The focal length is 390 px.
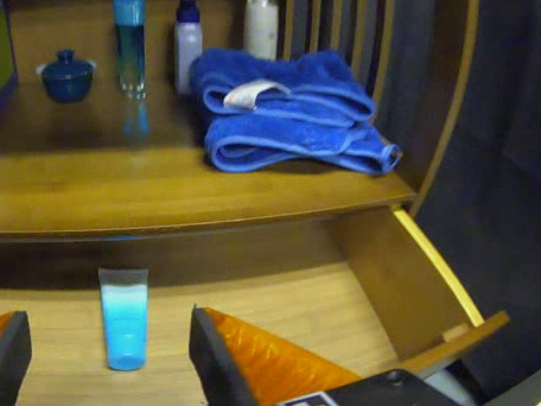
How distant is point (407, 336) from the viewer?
325mm

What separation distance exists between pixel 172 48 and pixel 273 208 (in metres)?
0.360

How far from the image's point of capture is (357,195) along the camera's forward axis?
1.083 feet

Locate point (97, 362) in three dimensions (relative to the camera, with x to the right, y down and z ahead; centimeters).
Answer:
(-12.7, 15.8, 27.8)

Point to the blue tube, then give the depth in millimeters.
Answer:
[122, 318], 304 millimeters

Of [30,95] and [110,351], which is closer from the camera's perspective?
[110,351]

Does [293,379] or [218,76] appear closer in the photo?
[293,379]

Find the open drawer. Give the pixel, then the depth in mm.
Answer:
[292, 296], 377 mm

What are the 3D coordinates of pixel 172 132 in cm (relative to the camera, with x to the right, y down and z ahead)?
(-9.8, -8.3, 38.1)

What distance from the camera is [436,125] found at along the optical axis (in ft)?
1.008

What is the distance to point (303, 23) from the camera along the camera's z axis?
1.666 ft

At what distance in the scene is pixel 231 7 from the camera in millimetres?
503

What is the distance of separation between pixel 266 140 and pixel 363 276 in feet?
0.641

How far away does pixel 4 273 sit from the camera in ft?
1.047

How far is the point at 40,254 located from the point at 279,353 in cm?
33.3

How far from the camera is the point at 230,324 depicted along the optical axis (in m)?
0.139

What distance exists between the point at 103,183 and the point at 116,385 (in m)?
0.194

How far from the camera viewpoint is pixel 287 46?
1.818ft

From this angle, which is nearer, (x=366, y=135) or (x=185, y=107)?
(x=366, y=135)
